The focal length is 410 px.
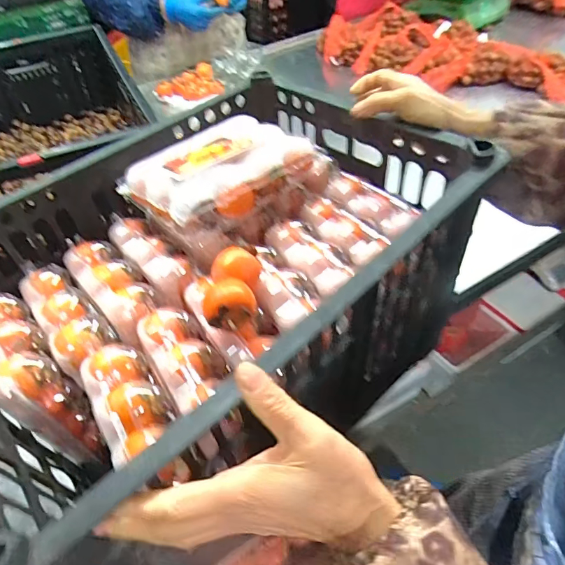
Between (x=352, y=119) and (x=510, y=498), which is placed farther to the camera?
(x=510, y=498)

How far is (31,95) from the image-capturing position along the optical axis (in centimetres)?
93.0

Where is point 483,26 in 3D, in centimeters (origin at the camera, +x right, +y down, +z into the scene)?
(61.8, -79.8, 133.5)

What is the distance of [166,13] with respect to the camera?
1.011 metres

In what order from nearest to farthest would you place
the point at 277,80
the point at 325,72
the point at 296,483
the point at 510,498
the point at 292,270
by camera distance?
the point at 296,483, the point at 292,270, the point at 510,498, the point at 325,72, the point at 277,80

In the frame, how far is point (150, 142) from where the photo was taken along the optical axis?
45.9 centimetres

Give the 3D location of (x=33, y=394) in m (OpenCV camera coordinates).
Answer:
(-0.218, 0.097, 0.336)

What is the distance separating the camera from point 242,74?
3.685ft

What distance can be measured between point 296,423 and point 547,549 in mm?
304

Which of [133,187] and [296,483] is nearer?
[296,483]

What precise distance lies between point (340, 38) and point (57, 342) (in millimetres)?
1265

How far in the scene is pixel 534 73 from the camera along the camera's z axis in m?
1.067

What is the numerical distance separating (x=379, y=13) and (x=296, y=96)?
3.676 ft

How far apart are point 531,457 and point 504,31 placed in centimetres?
134.1

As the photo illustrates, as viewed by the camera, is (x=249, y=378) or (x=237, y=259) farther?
(x=237, y=259)

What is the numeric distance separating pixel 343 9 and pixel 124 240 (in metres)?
1.281

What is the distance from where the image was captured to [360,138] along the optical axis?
0.463 meters

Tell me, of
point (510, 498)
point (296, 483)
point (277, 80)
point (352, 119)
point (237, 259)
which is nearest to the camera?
point (296, 483)

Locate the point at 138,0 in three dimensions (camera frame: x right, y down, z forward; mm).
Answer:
(-358, -697, 972)

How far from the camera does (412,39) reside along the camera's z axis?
1253 mm

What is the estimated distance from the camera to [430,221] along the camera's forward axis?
0.319m

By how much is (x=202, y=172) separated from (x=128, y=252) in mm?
127

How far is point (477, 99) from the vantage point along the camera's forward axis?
3.624ft
